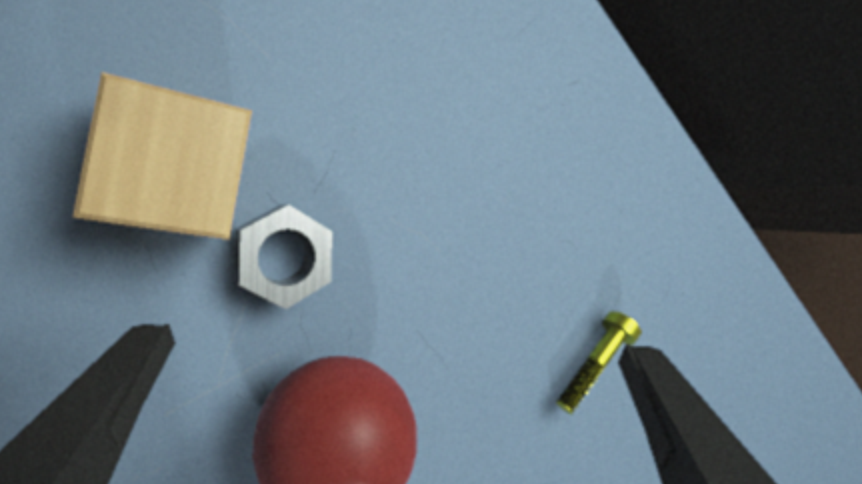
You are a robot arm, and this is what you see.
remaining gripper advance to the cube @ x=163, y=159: 4.8cm
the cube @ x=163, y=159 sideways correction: 6.7cm to the left
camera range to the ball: 15.1cm
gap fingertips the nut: 8.3cm
